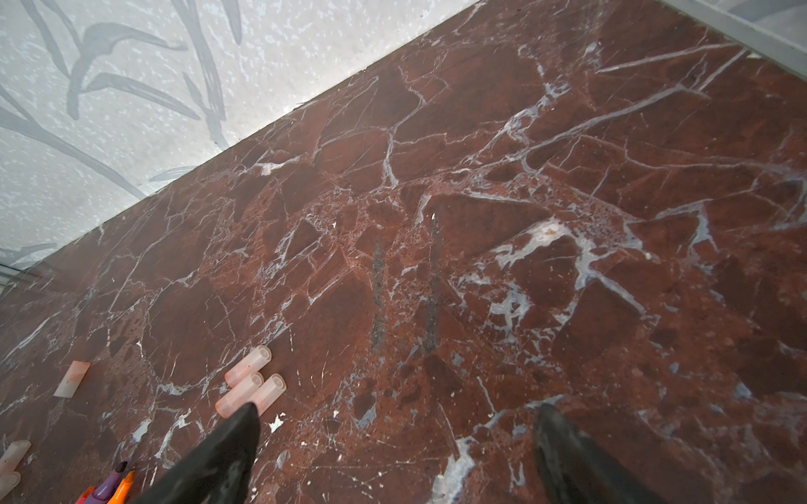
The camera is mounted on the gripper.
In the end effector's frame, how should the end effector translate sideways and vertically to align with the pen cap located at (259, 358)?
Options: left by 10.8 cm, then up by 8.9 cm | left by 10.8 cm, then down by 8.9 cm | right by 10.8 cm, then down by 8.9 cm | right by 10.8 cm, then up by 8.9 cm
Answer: left by 10.8 cm, then down by 8.9 cm
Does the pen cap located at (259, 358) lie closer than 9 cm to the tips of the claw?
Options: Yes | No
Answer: No
